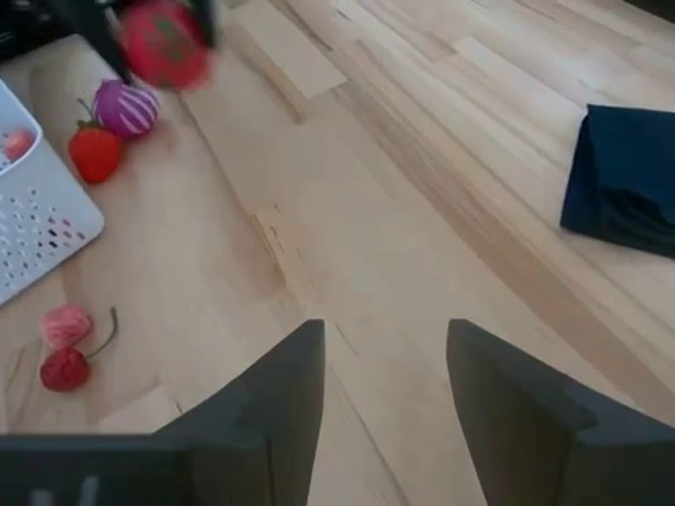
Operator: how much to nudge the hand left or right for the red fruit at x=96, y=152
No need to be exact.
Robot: 22 cm to the left
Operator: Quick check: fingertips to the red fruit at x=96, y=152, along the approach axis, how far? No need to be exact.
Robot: 28 cm
